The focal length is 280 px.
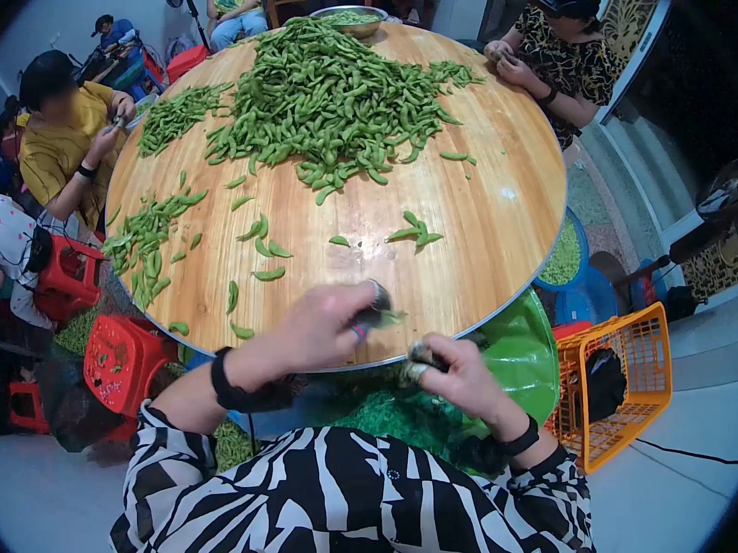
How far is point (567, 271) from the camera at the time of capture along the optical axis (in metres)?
0.80

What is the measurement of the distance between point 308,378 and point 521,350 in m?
0.39

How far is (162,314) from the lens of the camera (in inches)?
14.43

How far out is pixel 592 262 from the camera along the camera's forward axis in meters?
1.28

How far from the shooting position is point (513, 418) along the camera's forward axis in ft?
0.84

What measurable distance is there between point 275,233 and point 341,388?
282 millimetres

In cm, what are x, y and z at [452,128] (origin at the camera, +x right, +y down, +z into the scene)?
(17.3, -30.1, 50.3)

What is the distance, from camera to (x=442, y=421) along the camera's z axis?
40.4cm

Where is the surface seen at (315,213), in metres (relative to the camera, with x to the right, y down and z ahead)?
(-0.083, -0.099, 0.430)

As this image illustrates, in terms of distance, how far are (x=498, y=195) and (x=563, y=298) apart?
88.9 centimetres

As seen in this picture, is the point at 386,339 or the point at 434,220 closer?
the point at 386,339

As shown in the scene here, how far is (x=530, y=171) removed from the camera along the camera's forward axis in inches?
18.87

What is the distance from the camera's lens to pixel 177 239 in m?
0.41

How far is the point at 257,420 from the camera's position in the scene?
0.39m

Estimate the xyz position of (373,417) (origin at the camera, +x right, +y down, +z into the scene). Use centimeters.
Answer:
(0.7, 18.5, 34.0)

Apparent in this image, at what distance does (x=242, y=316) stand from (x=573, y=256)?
3.324 ft

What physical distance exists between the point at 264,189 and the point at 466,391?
0.43 meters

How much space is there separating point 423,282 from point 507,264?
0.15 metres

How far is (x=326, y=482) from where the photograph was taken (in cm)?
18.7
